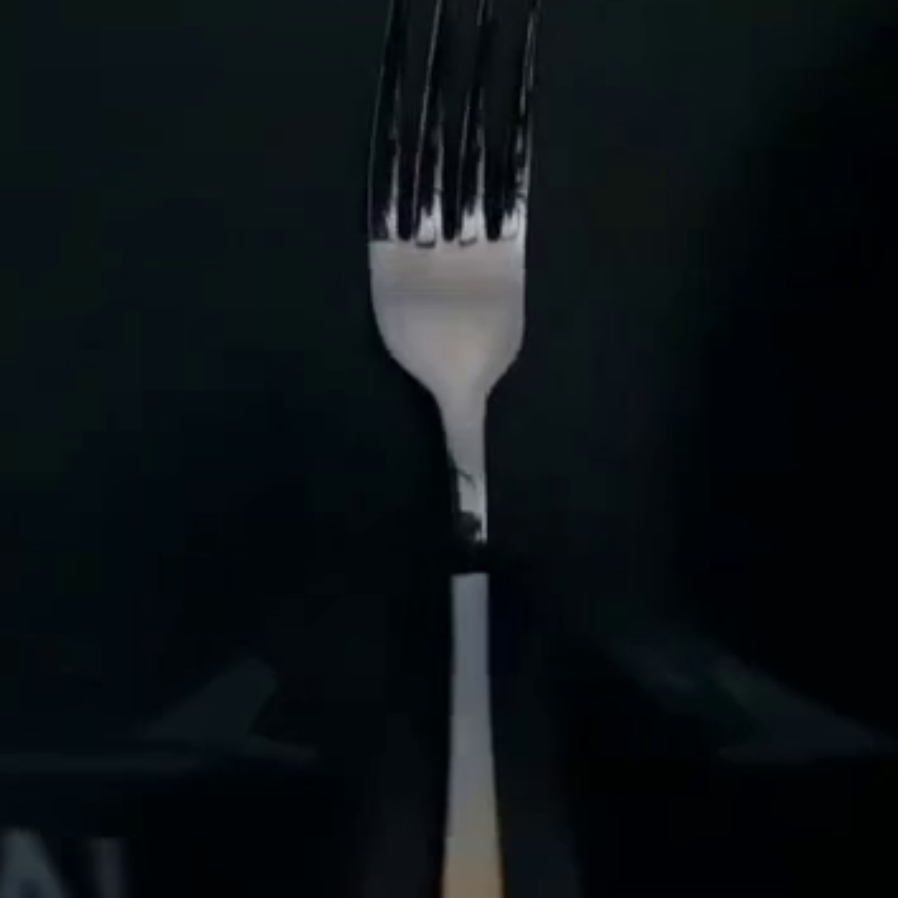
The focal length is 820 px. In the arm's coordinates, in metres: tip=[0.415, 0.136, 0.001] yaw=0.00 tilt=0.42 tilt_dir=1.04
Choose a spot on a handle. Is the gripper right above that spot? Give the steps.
Handle: at (473, 696)
Where the gripper would land: (467, 592)
Gap right in the image: about -0.002 m
Gap up in the image: about -0.012 m
Image right, in the arm's axes = (cos(yaw), sin(yaw)) = (cos(0.00), sin(0.00)) = (1.000, 0.000)
Image up, in the arm's axes = (-sin(yaw), cos(yaw)) = (0.000, 1.000)
Move = gap right * image right + gap up * image up = -0.002 * (1.000, 0.000) + (-0.012) * (0.000, 1.000) = (-0.002, -0.012) m
New position = tip + move = (0.415, 0.136) + (-0.002, -0.012) = (0.413, 0.124) m
Distance to move = sqrt((-0.002)^2 + (-0.012)^2) = 0.012 m
Lined up (within 0.02 m)? 0.012 < 0.02, so yes
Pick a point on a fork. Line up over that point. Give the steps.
Fork: at (447, 287)
Where the gripper would land: (467, 592)
Gap right in the image: about -0.006 m
Gap up in the image: about 0.038 m
Image right, in the arm's axes = (cos(yaw), sin(yaw)) = (cos(0.00), sin(0.00)) = (1.000, 0.000)
Image up, in the arm's axes = (-sin(yaw), cos(yaw)) = (0.000, 1.000)
Move = gap right * image right + gap up * image up = -0.006 * (1.000, 0.000) + 0.038 * (0.000, 1.000) = (-0.006, 0.038) m
New position = tip + move = (0.415, 0.136) + (-0.006, 0.038) = (0.409, 0.174) m
Distance to move = sqrt((-0.006)^2 + 0.038^2) = 0.038 m
Lined up to begin with (within 0.02 m)? 0.038 >= 0.02, so no
